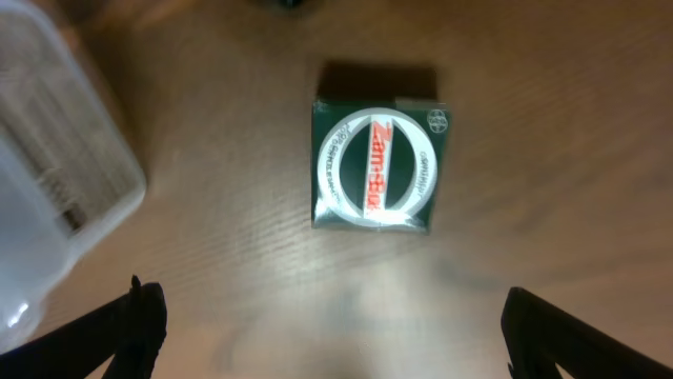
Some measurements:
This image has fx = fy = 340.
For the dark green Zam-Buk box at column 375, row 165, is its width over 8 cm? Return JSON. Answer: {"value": false}
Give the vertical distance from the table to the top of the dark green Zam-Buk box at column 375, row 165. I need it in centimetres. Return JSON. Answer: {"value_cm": 2.8}
